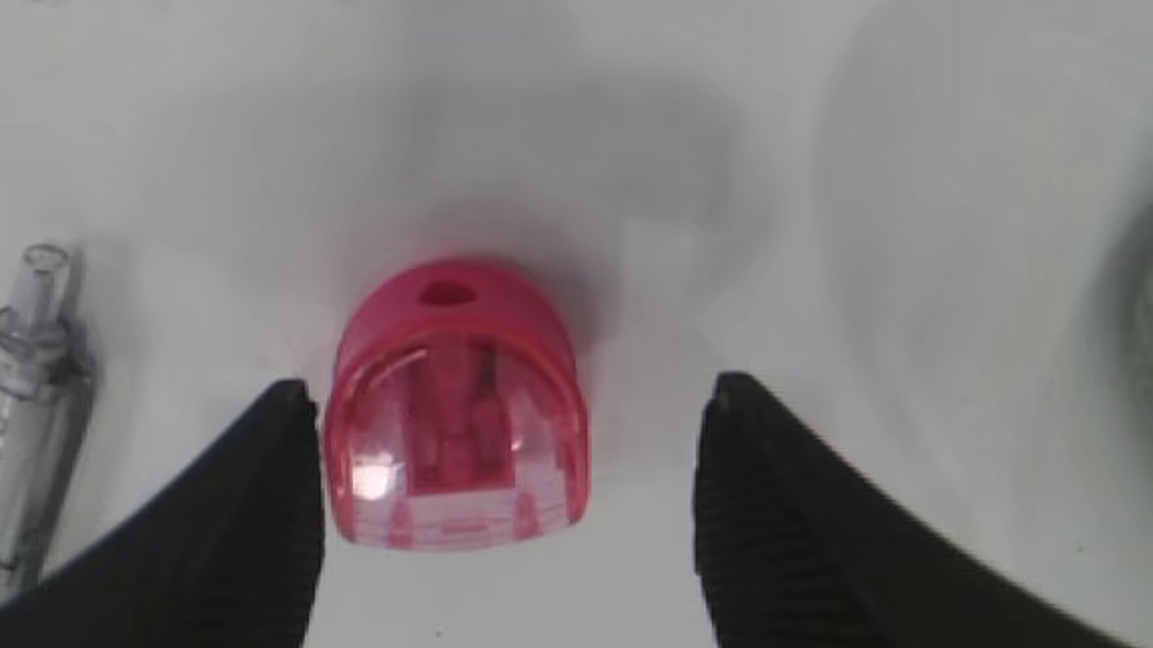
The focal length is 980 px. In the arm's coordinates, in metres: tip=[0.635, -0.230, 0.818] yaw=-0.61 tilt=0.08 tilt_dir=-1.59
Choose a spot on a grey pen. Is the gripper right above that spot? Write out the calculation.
Grey pen: pixel (13, 436)
Where the gripper would land: (501, 357)
Error right in the image: about -0.068 m
Error up in the image: about -0.016 m
Image right, in the arm's axes = (cos(yaw), sin(yaw)) = (cos(-0.61), sin(-0.61)) = (0.820, -0.573)
Image up, in the arm's axes = (-sin(yaw), cos(yaw)) = (0.573, 0.820)
Move = error right * image right + error up * image up = -0.068 * (0.820, -0.573) + (-0.016) * (0.573, 0.820) = (-0.065, 0.026) m
Target = tip + move = (0.635, -0.230) + (-0.065, 0.026) = (0.570, -0.204) m
Distance to move = sqrt((-0.065)^2 + 0.026^2) = 0.070 m
Lined up (within 0.02 m)? 0.070 >= 0.02, so no
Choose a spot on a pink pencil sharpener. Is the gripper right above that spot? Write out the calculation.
Pink pencil sharpener: pixel (456, 406)
Where the gripper would land: (501, 357)
Error right in the image: about -0.006 m
Error up in the image: about -0.008 m
Image right, in the arm's axes = (cos(yaw), sin(yaw)) = (cos(-0.61), sin(-0.61)) = (0.820, -0.573)
Image up, in the arm's axes = (-sin(yaw), cos(yaw)) = (0.573, 0.820)
Move = error right * image right + error up * image up = -0.006 * (0.820, -0.573) + (-0.008) * (0.573, 0.820) = (-0.010, -0.003) m
Target = tip + move = (0.635, -0.230) + (-0.010, -0.003) = (0.625, -0.233) m
Distance to move = sqrt((-0.010)^2 + (-0.003)^2) = 0.010 m
Lined up (within 0.02 m)? 0.010 < 0.02, so yes
